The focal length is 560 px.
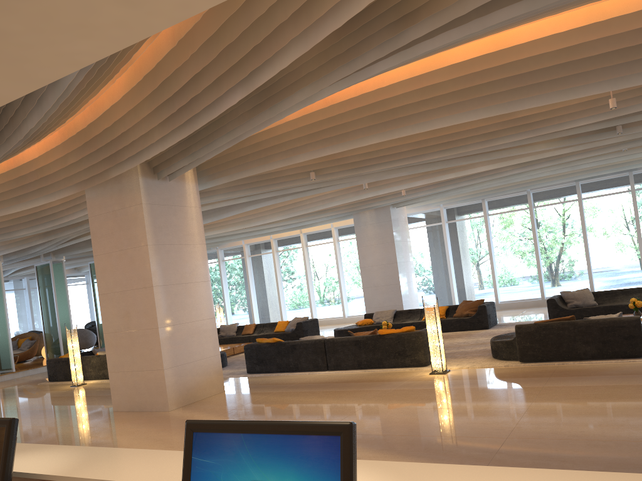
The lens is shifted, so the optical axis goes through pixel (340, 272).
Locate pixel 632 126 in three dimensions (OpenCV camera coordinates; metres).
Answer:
(5.12, -2.55, 9.73)

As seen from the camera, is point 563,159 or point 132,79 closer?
point 132,79

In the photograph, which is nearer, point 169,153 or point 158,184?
point 169,153

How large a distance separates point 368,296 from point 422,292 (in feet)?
9.10

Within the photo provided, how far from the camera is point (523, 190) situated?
1640 cm

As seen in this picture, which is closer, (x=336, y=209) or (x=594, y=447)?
(x=594, y=447)

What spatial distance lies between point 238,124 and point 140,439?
13.1 ft

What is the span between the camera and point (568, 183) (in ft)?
53.3

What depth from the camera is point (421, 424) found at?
5.80 m

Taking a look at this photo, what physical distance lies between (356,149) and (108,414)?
5.95 metres

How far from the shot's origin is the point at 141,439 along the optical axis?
22.1 feet

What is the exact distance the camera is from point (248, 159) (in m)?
8.86

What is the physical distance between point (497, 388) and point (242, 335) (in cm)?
1109

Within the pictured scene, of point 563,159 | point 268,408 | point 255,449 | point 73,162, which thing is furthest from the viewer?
point 563,159

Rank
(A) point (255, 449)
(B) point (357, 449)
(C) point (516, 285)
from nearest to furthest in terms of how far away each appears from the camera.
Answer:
(A) point (255, 449)
(B) point (357, 449)
(C) point (516, 285)

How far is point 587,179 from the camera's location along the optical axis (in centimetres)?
1592

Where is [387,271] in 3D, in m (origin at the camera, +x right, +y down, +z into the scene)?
(1.41, -0.03, 16.49)

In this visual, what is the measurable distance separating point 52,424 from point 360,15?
7378 millimetres

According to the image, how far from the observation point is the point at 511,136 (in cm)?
921

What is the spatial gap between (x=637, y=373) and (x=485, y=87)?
13.1 feet

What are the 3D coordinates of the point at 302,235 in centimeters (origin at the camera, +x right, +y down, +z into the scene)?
(-141, -137, 2077)

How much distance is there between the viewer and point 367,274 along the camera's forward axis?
662 inches

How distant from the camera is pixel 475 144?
9466 millimetres
